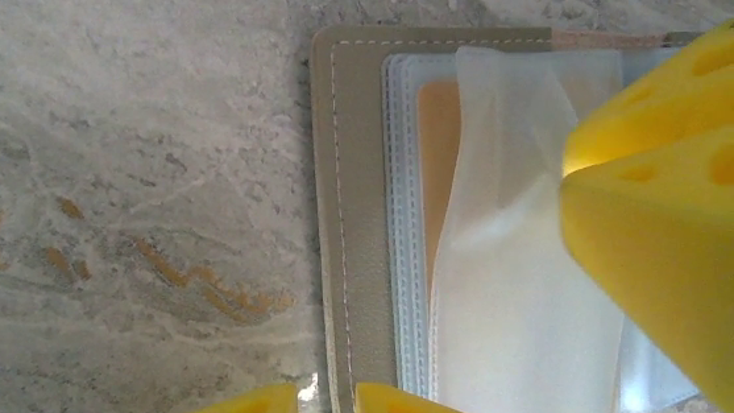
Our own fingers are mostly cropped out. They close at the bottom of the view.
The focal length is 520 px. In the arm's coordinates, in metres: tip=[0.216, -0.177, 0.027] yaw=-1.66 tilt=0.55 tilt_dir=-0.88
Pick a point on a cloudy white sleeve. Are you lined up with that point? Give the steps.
Cloudy white sleeve: pixel (523, 297)
Going straight down, the gripper lands at: (294, 380)
Error right in the picture ~ 0.054 m
Error up in the picture ~ 0.014 m
Picture right, in the arm's axes = (cos(yaw), sin(yaw)) = (cos(-1.66), sin(-1.66)) = (-0.089, -0.996)
Picture up, in the arm's axes = (-sin(yaw), cos(yaw)) = (0.996, -0.089)
Move = error right * picture right + error up * picture up = 0.054 * (-0.089, -0.996) + 0.014 * (0.996, -0.089) = (0.009, -0.055) m
Goal = tip + move = (0.216, -0.177) + (0.009, -0.055) = (0.225, -0.232) m
Length of the move = sqrt(0.009**2 + (-0.055)**2) = 0.056 m
Lined up (within 0.02 m)? 0.056 >= 0.02, so no
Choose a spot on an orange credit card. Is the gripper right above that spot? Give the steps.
Orange credit card: pixel (436, 149)
Going straight down, the gripper lands at: (294, 380)
Error right in the picture ~ 0.030 m
Error up in the picture ~ 0.048 m
Picture right, in the arm's axes = (cos(yaw), sin(yaw)) = (cos(-1.66), sin(-1.66)) = (-0.089, -0.996)
Picture up, in the arm's axes = (-sin(yaw), cos(yaw)) = (0.996, -0.089)
Move = error right * picture right + error up * picture up = 0.030 * (-0.089, -0.996) + 0.048 * (0.996, -0.089) = (0.045, -0.034) m
Goal = tip + move = (0.216, -0.177) + (0.045, -0.034) = (0.261, -0.211) m
Length of the move = sqrt(0.045**2 + (-0.034)**2) = 0.056 m
Lined up (within 0.02 m)? 0.056 >= 0.02, so no
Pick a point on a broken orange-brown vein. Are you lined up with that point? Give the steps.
Broken orange-brown vein: pixel (183, 280)
Going straight down, the gripper lands at: (294, 380)
Error right in the picture ~ -0.022 m
Error up in the picture ~ 0.023 m
Picture right, in the arm's axes = (cos(yaw), sin(yaw)) = (cos(-1.66), sin(-1.66)) = (-0.089, -0.996)
Picture up, in the arm's axes = (-sin(yaw), cos(yaw)) = (0.996, -0.089)
Move = error right * picture right + error up * picture up = -0.022 * (-0.089, -0.996) + 0.023 * (0.996, -0.089) = (0.025, 0.020) m
Goal = tip + move = (0.216, -0.177) + (0.025, 0.020) = (0.241, -0.157) m
Length of the move = sqrt(0.025**2 + 0.020**2) = 0.032 m
Lined up (within 0.02 m)? 0.032 >= 0.02, so no
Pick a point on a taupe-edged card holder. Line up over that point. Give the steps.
Taupe-edged card holder: pixel (359, 228)
Going straight down, the gripper lands at: (294, 380)
Error right in the picture ~ 0.014 m
Error up in the picture ~ 0.031 m
Picture right, in the arm's axes = (cos(yaw), sin(yaw)) = (cos(-1.66), sin(-1.66)) = (-0.089, -0.996)
Picture up, in the arm's axes = (-sin(yaw), cos(yaw)) = (0.996, -0.089)
Move = error right * picture right + error up * picture up = 0.014 * (-0.089, -0.996) + 0.031 * (0.996, -0.089) = (0.030, -0.017) m
Goal = tip + move = (0.216, -0.177) + (0.030, -0.017) = (0.246, -0.194) m
Length of the move = sqrt(0.030**2 + (-0.017)**2) = 0.034 m
Lined up before the move (within 0.02 m)? 0.034 >= 0.02, so no
